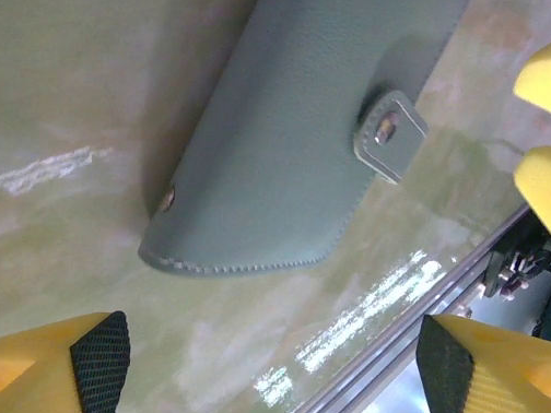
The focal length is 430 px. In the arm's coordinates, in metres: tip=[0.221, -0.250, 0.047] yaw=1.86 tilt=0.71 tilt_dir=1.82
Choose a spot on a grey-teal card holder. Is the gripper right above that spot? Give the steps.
Grey-teal card holder: at (308, 116)
Going straight down, the gripper lands at: (222, 261)
Gap right in the picture: about 0.025 m
Gap up in the picture: about 0.033 m
Picture right, in the arm's axes = (cos(yaw), sin(yaw)) = (cos(1.86), sin(1.86)) = (-0.285, 0.958)
Picture up, in the arm's axes = (-sin(yaw), cos(yaw)) = (-0.958, -0.285)
Move = gap right * picture right + gap up * picture up = 0.025 * (-0.285, 0.958) + 0.033 * (-0.958, -0.285) = (-0.039, 0.015) m
Target = tip + move = (0.221, -0.250) + (-0.039, 0.015) = (0.182, -0.235) m
Length of the move = sqrt((-0.039)^2 + 0.015^2) = 0.042 m
Lined up (within 0.02 m)? 0.042 >= 0.02, so no
